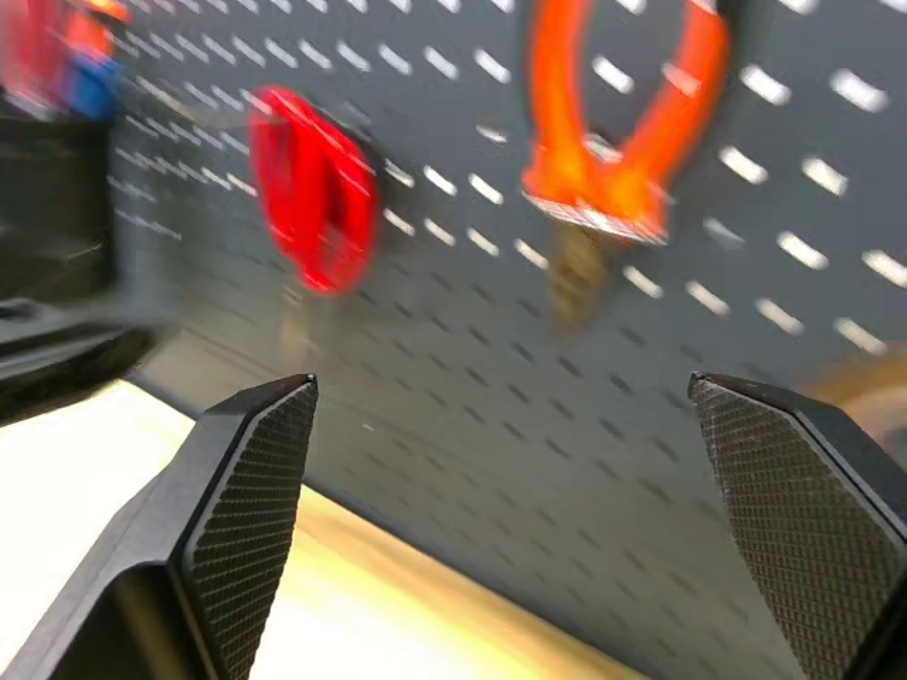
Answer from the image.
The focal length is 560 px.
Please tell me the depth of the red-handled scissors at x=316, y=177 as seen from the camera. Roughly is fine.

Approx. 26 centimeters

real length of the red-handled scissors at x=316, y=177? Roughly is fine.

Approx. 10 centimeters

